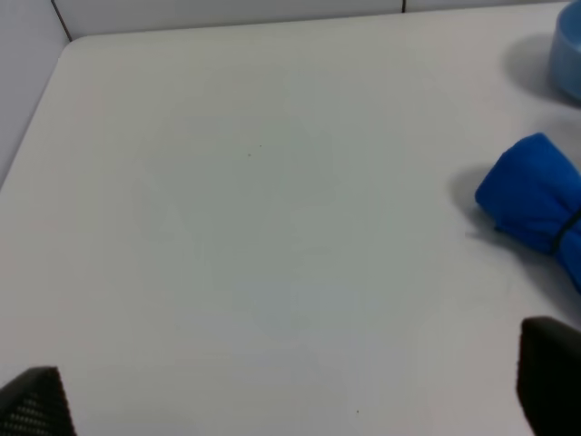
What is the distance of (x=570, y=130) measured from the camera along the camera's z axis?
0.51 meters

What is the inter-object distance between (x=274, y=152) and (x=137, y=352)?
221 millimetres

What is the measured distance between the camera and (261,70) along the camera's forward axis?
1.973 feet

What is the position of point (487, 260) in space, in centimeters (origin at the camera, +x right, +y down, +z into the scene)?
(15.2, 3.5, 42.5)

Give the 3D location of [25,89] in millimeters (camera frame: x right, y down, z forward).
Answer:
(-269, -127, 569)

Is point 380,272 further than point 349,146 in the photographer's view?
No

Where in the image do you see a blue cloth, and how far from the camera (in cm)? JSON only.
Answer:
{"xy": [536, 195], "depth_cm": 40.4}

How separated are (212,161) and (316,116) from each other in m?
0.11

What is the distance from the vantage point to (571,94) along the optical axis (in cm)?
53.2

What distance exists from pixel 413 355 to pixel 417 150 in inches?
8.05

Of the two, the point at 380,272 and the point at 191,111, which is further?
the point at 191,111

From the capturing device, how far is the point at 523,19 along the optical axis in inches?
24.99

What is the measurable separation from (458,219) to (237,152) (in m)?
0.21

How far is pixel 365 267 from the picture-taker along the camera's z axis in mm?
427

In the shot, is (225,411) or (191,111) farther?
(191,111)

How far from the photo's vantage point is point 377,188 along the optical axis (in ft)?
1.57

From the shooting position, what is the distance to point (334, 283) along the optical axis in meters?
0.42

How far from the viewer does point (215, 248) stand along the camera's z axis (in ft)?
1.47
